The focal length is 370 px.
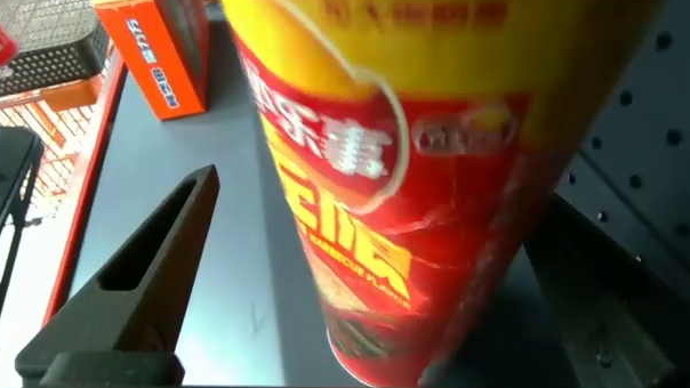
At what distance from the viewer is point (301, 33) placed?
48 mm

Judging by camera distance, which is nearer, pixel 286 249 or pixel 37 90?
pixel 286 249

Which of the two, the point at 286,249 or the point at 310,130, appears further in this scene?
the point at 286,249

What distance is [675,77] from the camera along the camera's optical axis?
0.13m

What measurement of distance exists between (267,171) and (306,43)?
0.761 ft

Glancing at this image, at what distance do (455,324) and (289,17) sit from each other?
97 mm

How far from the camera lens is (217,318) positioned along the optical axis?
0.21 meters

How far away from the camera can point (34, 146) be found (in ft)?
1.55

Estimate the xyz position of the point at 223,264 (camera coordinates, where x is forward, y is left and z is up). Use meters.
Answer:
(0.233, 0.076, -0.044)

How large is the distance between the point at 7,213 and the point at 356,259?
0.49 m

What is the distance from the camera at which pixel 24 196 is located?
1.437ft

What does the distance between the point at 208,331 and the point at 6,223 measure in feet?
1.16

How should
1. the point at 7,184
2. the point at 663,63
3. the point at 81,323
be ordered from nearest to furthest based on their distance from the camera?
the point at 81,323
the point at 663,63
the point at 7,184

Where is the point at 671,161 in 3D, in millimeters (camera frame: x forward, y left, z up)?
(140, -120, 12)

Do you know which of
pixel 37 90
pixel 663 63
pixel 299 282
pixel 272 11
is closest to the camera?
pixel 272 11

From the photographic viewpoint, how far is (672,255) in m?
0.15

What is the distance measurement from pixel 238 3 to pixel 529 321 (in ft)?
0.68

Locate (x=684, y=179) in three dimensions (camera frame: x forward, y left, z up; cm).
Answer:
(13.7, -12.3, 0.5)

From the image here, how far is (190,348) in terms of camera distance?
0.667ft

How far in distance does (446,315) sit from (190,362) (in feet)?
0.52

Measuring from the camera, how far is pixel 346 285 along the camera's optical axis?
0.342ft

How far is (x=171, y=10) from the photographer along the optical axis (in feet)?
0.88

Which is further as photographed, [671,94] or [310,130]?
[671,94]
